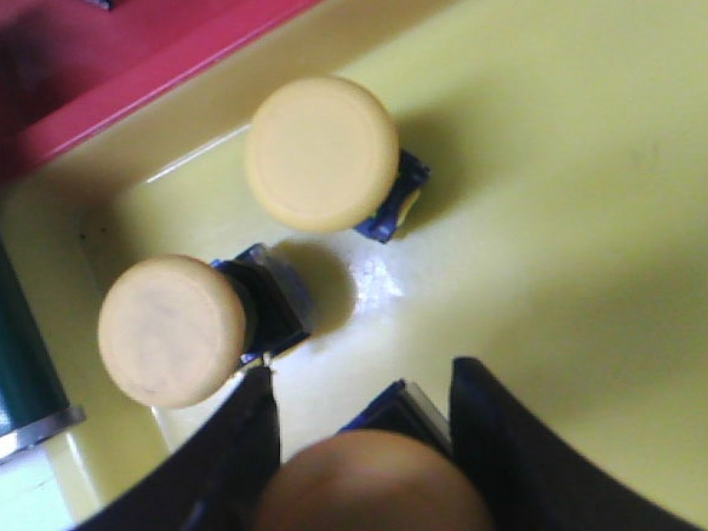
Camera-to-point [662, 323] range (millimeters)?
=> 197mm
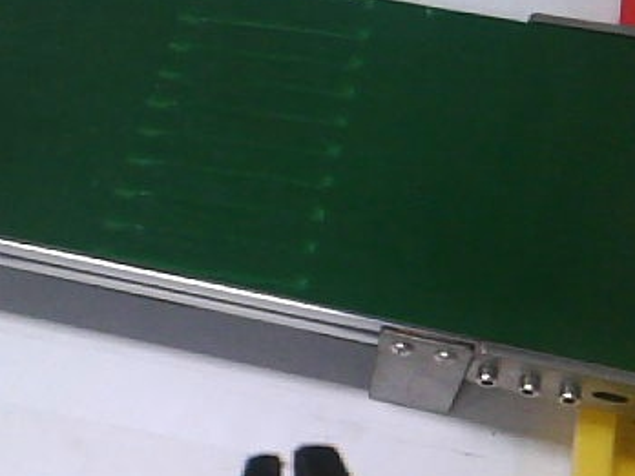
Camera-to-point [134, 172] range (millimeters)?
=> 345mm
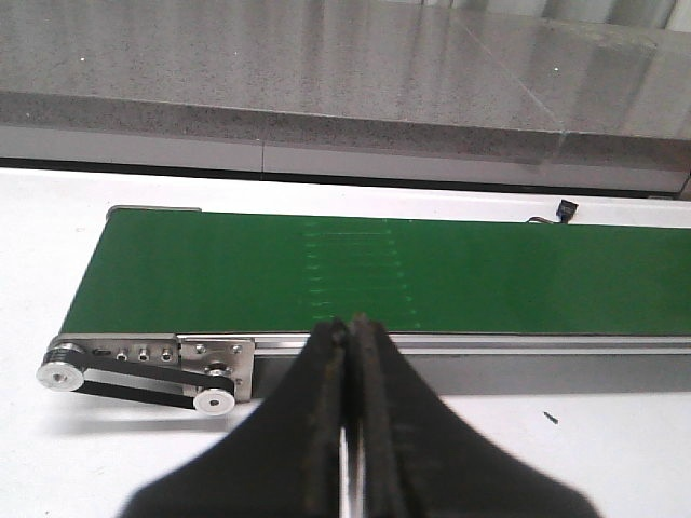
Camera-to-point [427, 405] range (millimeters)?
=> 78mm
